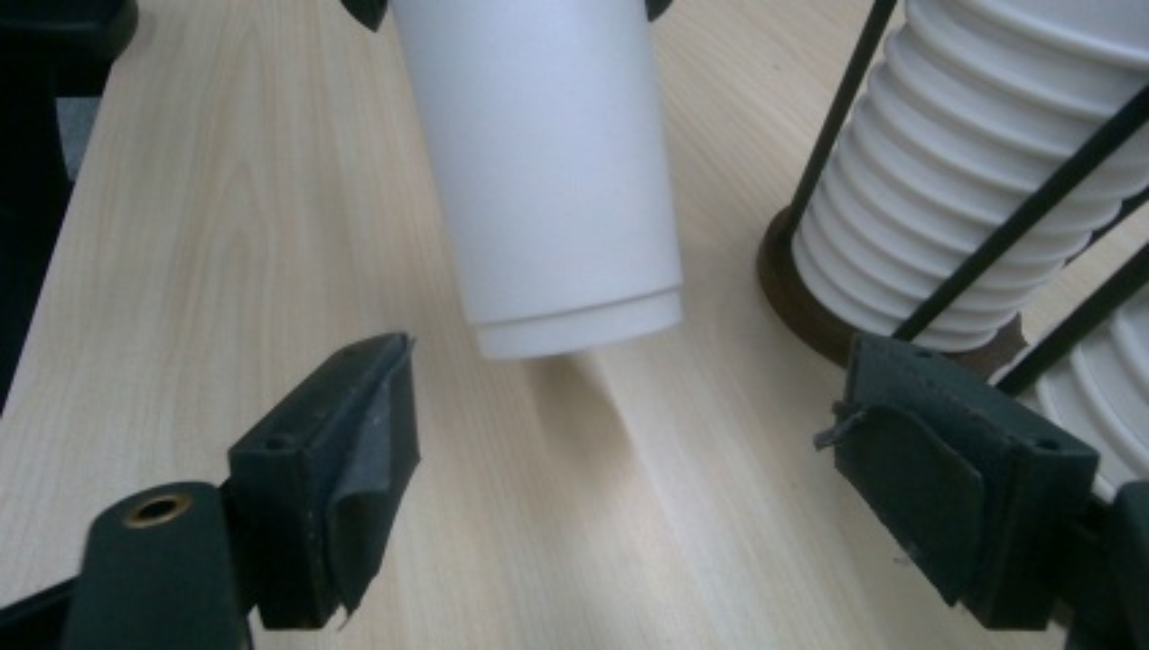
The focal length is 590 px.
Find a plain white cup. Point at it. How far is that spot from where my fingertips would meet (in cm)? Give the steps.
Where the fingertips would meet: at (620, 359), depth ≈ 11.2 cm
Plain white cup: at (532, 71), depth ≈ 12.9 cm
Forward = object depth - fingertip depth = 12.9 - 11.2 = 1.7 cm
Right of the fingertips ≈ -1.8 cm
Down from the fingertips ≈ -6.2 cm
Total distance = sqrt(forward^2 + right^2 + down^2) = sqrt(1.7^2 + (-1.8)^2 + (-6.2)^2) = 6.7 cm
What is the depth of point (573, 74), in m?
0.131
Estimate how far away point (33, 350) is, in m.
0.201
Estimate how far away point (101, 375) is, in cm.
19.7
